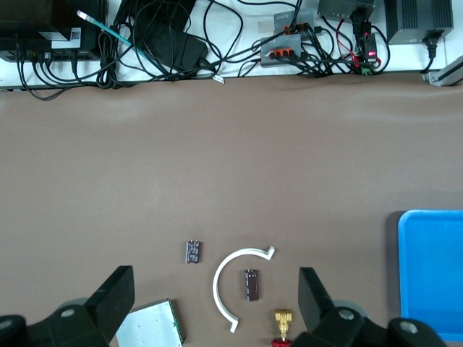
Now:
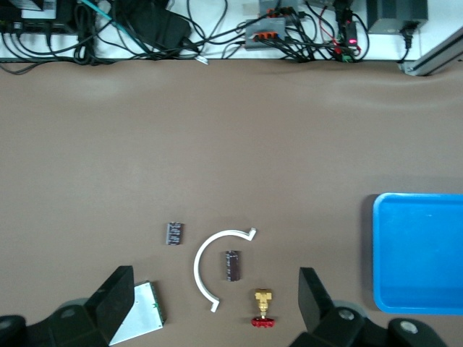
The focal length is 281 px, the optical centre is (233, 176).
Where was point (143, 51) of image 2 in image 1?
[161, 73]
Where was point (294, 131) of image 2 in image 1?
[312, 147]
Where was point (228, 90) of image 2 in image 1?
[245, 107]
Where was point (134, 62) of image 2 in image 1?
[153, 84]
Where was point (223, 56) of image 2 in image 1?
[239, 74]
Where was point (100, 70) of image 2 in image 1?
[122, 93]
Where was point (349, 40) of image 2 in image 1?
[367, 53]
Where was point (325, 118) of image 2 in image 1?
[345, 133]
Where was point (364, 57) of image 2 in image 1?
[385, 69]
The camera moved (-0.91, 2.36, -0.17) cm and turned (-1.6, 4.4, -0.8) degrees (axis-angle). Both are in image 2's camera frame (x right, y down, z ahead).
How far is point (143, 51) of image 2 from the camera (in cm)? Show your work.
Same point in image 1: (161, 73)
Lens distortion: small
Without the rotation = (161, 73) rotated by (1.6, -4.4, 0.8) degrees = (138, 60)
Shift in y = 60 - 51 = 9 px, too small to triangulate
Depth by eye ≈ 66.3 cm
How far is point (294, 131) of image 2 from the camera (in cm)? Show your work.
Same point in image 1: (312, 147)
Lens distortion: small
Without the rotation = (312, 147) rotated by (1.6, -4.4, 0.8) degrees = (290, 141)
Shift in y = 141 - 131 = 10 px
Pixels from centre = 141 - 176 = -35 px
Depth = (focal length * move down - pixels from centre * move ahead) / shift = (281 * 2.36 - (-35) * (-0.17)) / 10 = (663.16 - 5.95) / 10 = 657.21 / 10 = 65.7 cm
